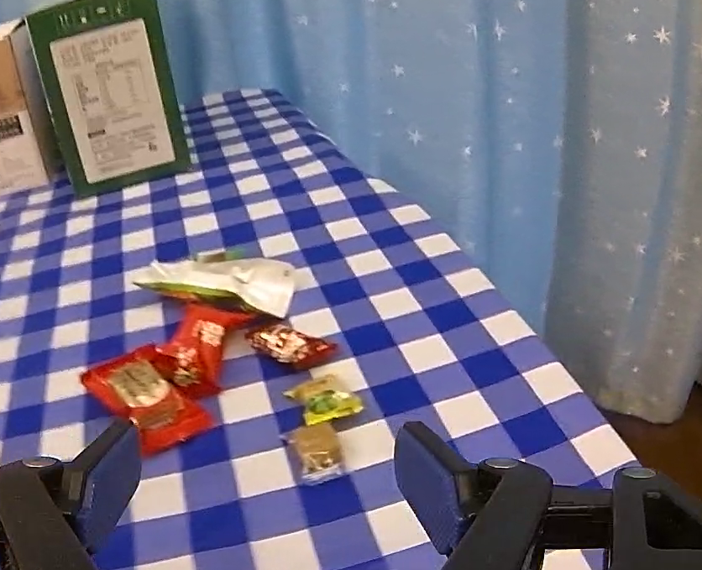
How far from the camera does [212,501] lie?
0.300 meters

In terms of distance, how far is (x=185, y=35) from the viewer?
0.837m

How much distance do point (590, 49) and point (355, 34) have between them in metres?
0.377

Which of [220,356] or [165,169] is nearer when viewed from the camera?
[220,356]

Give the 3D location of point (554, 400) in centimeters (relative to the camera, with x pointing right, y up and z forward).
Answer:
(11.6, -6.4, 34.0)

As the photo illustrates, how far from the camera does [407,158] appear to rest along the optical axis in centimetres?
101.1

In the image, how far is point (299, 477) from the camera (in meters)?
0.312

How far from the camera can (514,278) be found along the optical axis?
1.189 metres

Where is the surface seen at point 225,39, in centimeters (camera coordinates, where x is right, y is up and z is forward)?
(-17.6, 35.9, 85.5)

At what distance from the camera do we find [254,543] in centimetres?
27.8

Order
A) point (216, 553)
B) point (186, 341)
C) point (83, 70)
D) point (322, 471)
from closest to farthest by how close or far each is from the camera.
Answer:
point (216, 553)
point (322, 471)
point (186, 341)
point (83, 70)

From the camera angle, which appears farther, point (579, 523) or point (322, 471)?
point (322, 471)

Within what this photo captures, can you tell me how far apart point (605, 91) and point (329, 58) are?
44.8cm

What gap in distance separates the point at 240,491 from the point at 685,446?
49.07 inches

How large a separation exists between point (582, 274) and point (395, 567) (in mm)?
1008

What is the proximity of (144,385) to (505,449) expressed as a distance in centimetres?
19.9

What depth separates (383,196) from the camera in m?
0.559

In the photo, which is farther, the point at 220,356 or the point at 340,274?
the point at 340,274

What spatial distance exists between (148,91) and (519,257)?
79.1 cm

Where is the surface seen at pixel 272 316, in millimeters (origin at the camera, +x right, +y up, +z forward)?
(-53, -22, 424)

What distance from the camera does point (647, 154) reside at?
0.963 metres

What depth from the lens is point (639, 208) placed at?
1.022 metres

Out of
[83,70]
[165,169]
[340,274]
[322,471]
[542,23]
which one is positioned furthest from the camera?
[542,23]
